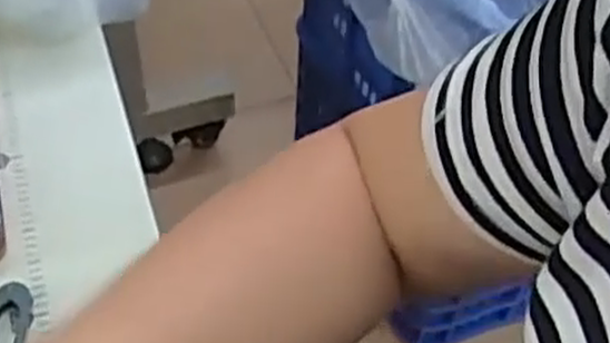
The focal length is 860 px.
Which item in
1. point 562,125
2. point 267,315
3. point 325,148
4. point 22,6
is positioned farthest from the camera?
point 22,6

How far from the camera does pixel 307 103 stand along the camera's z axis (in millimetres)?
1335

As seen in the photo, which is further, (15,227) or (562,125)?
(15,227)

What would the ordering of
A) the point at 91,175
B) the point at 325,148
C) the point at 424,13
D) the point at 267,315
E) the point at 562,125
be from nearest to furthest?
the point at 562,125 → the point at 267,315 → the point at 325,148 → the point at 91,175 → the point at 424,13

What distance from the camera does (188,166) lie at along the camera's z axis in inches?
56.47

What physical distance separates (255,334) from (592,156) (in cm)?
14.0

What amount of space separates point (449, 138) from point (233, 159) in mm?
1163

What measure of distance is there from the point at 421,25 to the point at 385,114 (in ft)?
1.588

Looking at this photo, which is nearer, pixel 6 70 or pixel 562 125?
pixel 562 125

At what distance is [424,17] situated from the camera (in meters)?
0.849

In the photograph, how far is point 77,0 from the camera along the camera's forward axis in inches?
20.10

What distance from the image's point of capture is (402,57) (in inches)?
34.26

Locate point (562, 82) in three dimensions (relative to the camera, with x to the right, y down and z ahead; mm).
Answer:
(80, -29, 289)

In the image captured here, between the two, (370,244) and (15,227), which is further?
(15,227)

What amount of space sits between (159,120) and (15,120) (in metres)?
0.874

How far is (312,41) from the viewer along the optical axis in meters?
1.260

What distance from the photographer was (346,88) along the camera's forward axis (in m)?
1.221

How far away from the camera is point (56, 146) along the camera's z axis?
1.494ft

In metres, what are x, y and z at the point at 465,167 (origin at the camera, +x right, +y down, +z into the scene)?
(0.055, -0.002, 0.316)

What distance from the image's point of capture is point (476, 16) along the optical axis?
0.825m

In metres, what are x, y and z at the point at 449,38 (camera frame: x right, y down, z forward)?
(0.134, -0.127, 0.841)

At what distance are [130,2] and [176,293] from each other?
34.0 cm

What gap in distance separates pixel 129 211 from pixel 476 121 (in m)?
0.200
